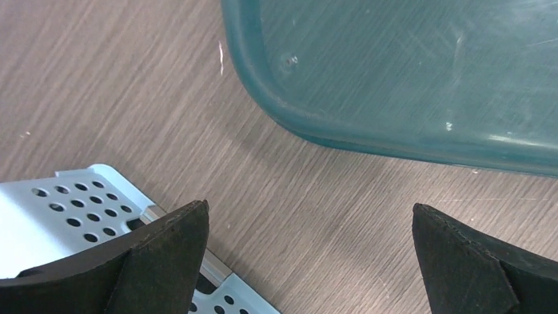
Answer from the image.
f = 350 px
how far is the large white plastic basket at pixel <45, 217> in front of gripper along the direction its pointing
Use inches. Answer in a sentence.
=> In the pointing direction, the distance still to close between the jaws and the large white plastic basket at pixel <45, 217> is 0.9 in.
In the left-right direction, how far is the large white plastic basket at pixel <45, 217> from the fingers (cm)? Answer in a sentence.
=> The off-center distance of the large white plastic basket at pixel <45, 217> from the gripper centerline is 15.4 cm left.
